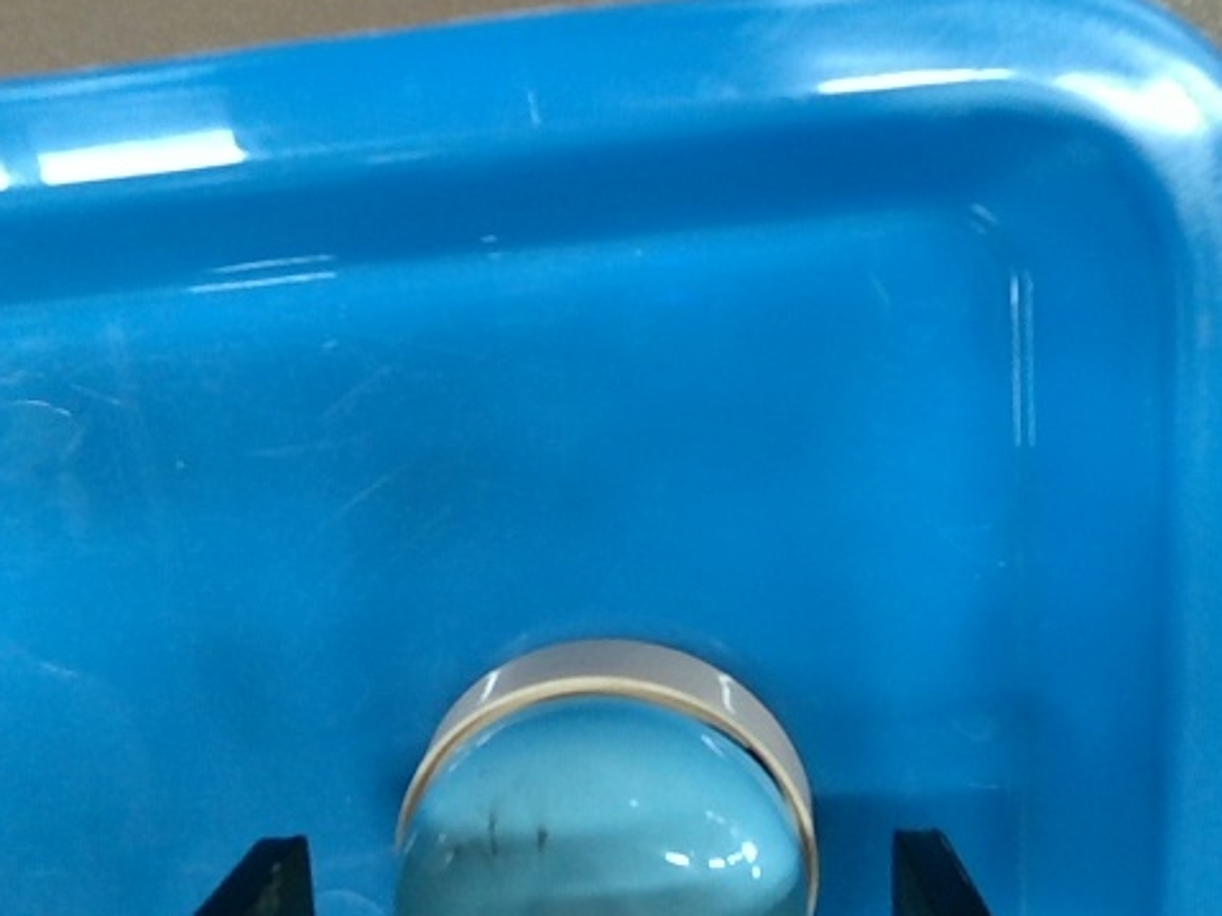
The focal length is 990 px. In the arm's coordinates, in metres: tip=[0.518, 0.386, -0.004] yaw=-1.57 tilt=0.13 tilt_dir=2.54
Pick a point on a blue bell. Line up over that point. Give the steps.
Blue bell: pixel (605, 858)
Where the gripper would land: (601, 850)
Gap right in the image ≈ 0.006 m
Gap up in the image ≈ 0.023 m
Image right, in the arm's axes = (cos(yaw), sin(yaw)) = (cos(-1.57), sin(-1.57)) = (0.001, -1.000)
Image up, in the arm's axes = (-sin(yaw), cos(yaw)) = (1.000, 0.001)
Move = gap right · image right + gap up · image up = 0.006 · (0.001, -1.000) + 0.023 · (1.000, 0.001) = (0.023, -0.006) m
Target = tip + move = (0.518, 0.386) + (0.023, -0.006) = (0.541, 0.380) m
Distance to move = √(0.023² + (-0.006)²) = 0.024 m
Already lined up (within 0.02 m)? 0.024 ≥ 0.02, so no
